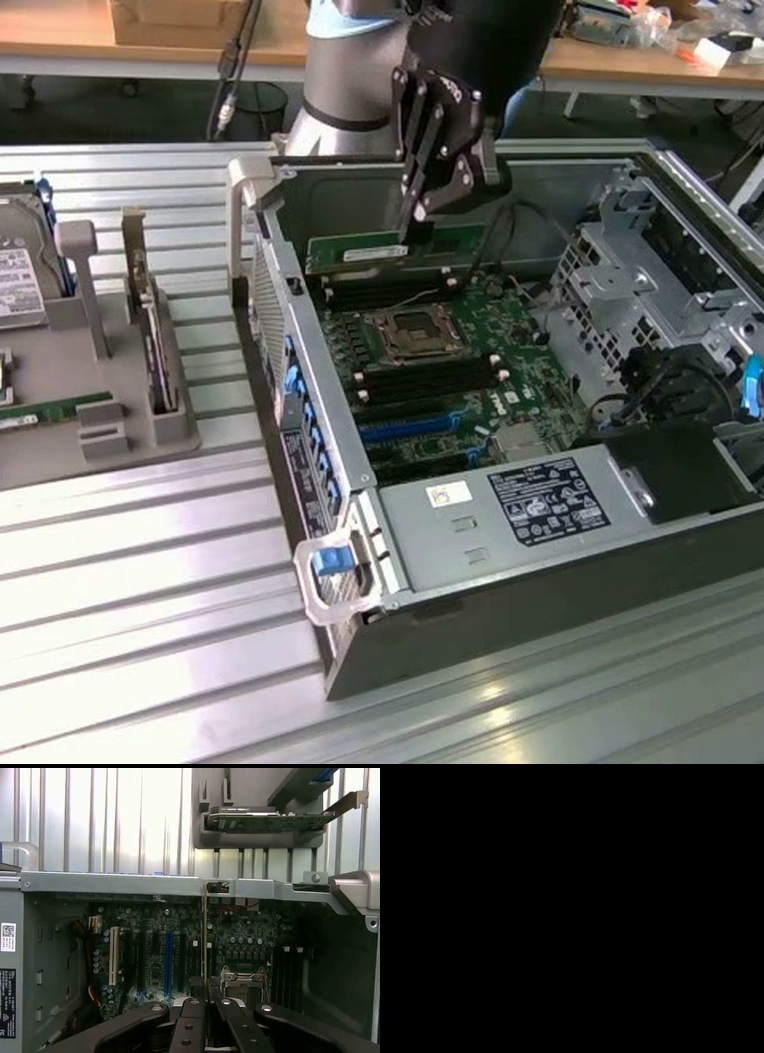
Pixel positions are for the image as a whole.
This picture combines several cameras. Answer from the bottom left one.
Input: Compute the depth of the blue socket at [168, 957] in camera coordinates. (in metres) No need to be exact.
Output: Somewhere near 0.35 m.
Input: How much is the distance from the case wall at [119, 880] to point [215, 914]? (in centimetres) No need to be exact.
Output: Roughly 18 cm.
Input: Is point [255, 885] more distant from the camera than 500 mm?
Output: no
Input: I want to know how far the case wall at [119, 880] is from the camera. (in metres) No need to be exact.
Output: The depth is 0.20 m.
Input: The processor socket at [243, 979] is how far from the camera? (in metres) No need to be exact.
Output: Roughly 0.36 m.
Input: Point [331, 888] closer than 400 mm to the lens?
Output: yes
